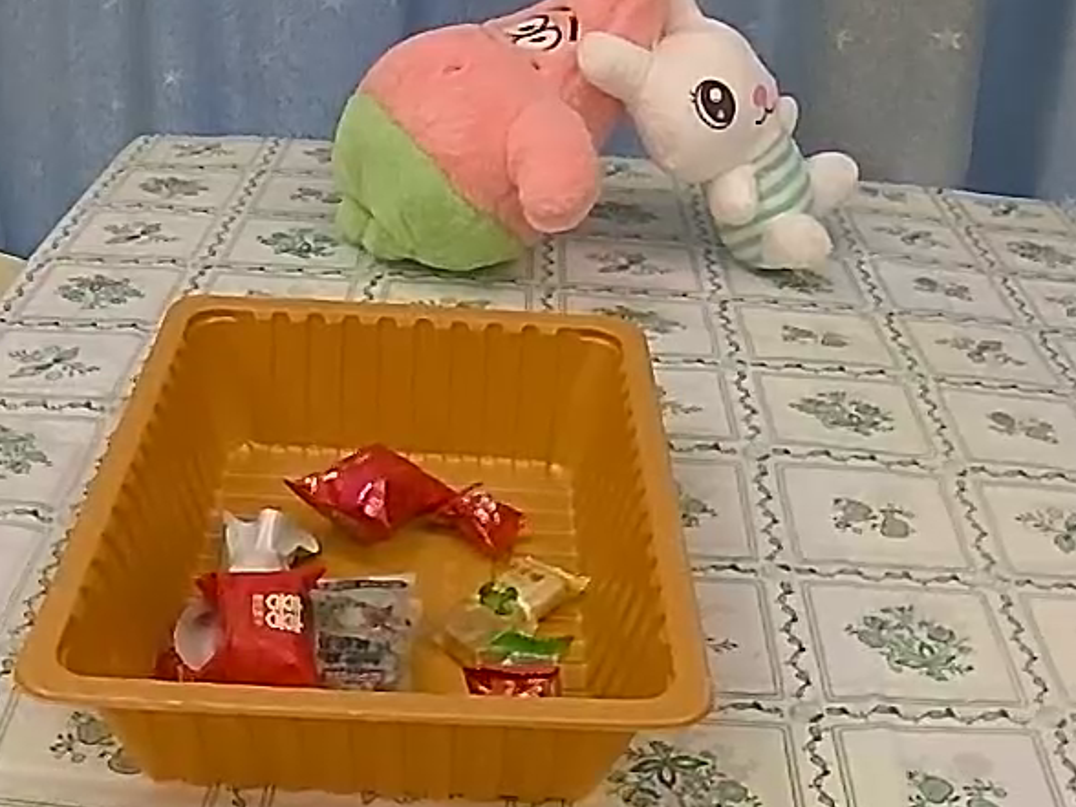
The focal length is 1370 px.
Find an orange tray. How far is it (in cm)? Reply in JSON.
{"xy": [365, 352], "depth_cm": 61.3}
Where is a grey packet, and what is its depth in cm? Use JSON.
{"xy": [365, 632], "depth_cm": 49.3}
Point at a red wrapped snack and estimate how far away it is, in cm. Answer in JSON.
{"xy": [388, 489], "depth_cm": 56.2}
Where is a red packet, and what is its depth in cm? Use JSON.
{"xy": [255, 626], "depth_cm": 45.8}
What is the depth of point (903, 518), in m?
0.607
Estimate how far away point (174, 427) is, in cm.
55.7
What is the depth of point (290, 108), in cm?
116.8
